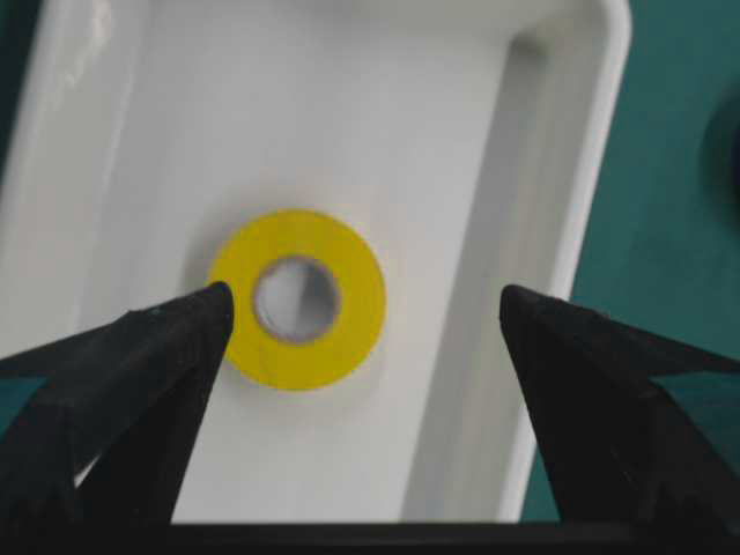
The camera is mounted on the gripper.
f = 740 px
Question: Out of the spot at (672, 331) and the spot at (59, 494), which is closer in?
Answer: the spot at (59, 494)

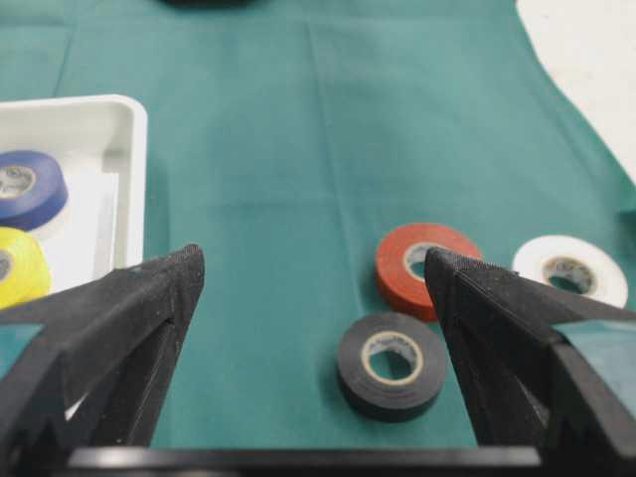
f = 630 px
Question: Out of the spot at (95, 124) and the spot at (211, 308), which is closer in?
Answer: the spot at (211, 308)

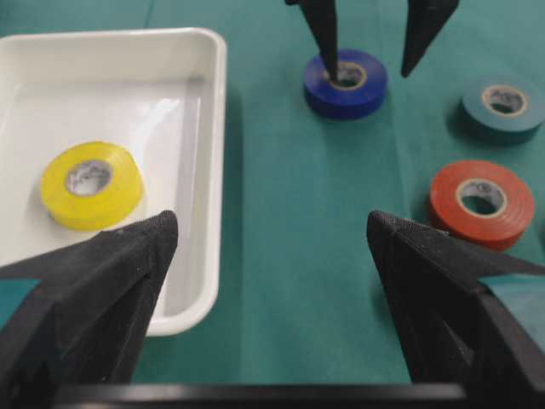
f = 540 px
Question: Out of the spot at (178, 302) and the spot at (101, 122), which is closer in?
Answer: the spot at (178, 302)

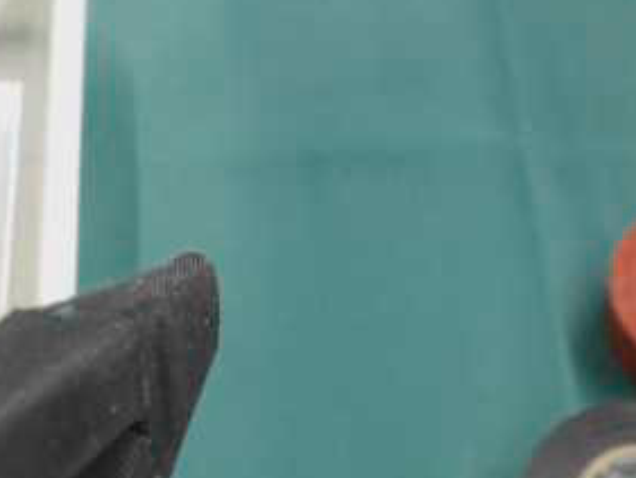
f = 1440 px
Question: Out of the spot at (198, 352) and the spot at (503, 232), which is closer in?
Answer: the spot at (198, 352)

